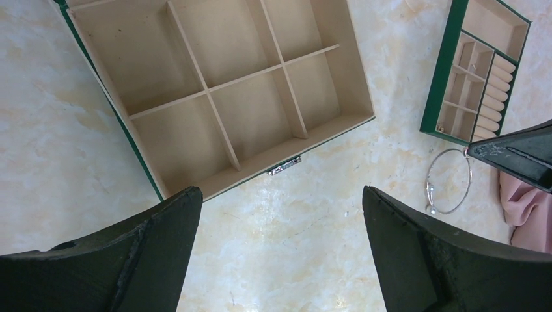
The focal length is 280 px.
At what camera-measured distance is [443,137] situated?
1.362ft

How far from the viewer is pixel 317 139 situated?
28.7cm

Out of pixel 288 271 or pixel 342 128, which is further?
pixel 288 271

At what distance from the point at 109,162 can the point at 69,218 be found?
6.2 centimetres

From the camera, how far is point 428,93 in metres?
0.410

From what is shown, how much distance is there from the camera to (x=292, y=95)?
286mm

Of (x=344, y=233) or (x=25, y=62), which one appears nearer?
(x=25, y=62)

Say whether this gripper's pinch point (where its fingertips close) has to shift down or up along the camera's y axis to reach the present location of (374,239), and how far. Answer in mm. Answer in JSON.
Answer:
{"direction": "down", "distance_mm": 19}

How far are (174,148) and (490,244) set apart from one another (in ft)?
0.857

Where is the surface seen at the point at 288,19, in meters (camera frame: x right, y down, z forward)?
(0.008, -0.149, 0.305)

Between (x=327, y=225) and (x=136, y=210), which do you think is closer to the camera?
(x=136, y=210)

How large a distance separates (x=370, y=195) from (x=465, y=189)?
0.439 m

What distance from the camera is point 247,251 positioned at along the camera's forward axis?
33.1 cm

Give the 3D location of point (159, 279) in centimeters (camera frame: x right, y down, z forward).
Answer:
(-4.3, 4.4, 9.9)

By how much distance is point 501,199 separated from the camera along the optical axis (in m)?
0.502

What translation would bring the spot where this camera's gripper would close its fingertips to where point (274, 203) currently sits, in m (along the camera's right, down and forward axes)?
(-0.007, 0.038, 0.187)

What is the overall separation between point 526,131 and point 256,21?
0.987ft

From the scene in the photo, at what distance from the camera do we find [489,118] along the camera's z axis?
448 millimetres

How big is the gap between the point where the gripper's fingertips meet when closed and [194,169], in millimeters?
165

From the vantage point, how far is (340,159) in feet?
1.195

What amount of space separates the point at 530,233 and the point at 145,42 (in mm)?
703

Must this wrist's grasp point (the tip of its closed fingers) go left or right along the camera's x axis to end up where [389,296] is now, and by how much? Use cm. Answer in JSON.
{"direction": "right", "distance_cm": 4.4}

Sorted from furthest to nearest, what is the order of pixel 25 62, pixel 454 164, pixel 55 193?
pixel 454 164
pixel 55 193
pixel 25 62

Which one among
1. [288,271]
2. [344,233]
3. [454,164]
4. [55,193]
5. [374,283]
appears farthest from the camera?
[454,164]

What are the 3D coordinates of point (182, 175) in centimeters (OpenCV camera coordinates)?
(-9.9, 2.0, 28.5)

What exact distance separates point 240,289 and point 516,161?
33.6 centimetres

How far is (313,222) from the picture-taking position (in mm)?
362
